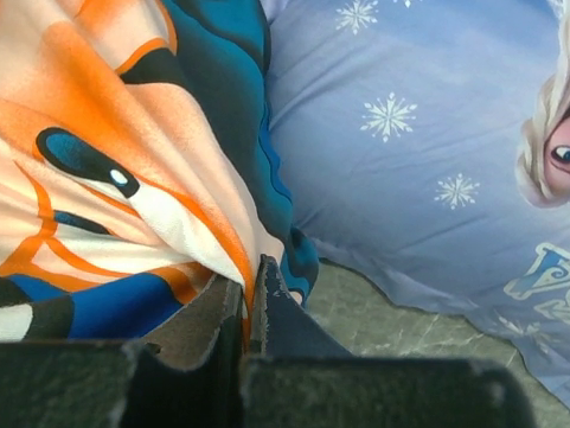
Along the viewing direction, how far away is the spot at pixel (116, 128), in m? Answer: ~0.144 metres
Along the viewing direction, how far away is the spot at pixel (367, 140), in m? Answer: ~0.394 metres
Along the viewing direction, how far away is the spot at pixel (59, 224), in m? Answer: ~0.150 metres
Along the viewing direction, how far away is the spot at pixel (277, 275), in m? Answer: ~0.123 metres
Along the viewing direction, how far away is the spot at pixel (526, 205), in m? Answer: ~0.402 metres
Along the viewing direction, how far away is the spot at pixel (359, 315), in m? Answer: ~0.538 metres
